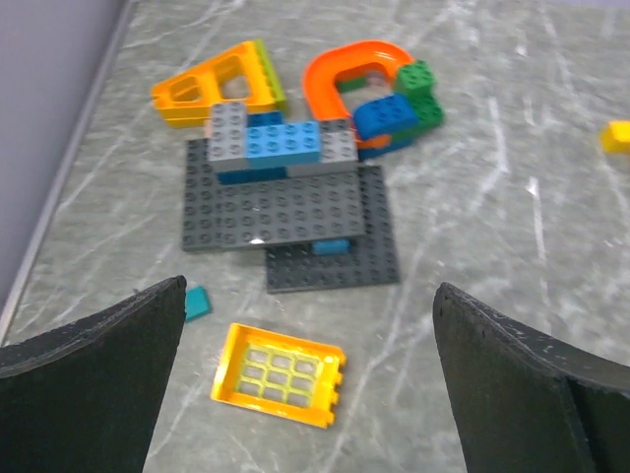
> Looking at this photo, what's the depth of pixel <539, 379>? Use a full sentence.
The z-distance from the camera to pixel <539, 379> is 2.9 inches.
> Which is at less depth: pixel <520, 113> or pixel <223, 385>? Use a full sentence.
Of the two, pixel <520, 113> and pixel <223, 385>, the one nearest the camera is pixel <223, 385>.
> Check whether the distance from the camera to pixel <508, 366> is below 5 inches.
Yes
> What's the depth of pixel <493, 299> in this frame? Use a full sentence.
Relative to the camera, pixel <493, 299> sits at a depth of 15.8 inches.
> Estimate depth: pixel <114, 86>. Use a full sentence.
Relative to the camera, pixel <114, 86> sits at a depth of 20.4 inches.
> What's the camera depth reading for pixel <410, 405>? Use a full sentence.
The camera sees pixel <410, 405> at a depth of 14.5 inches.
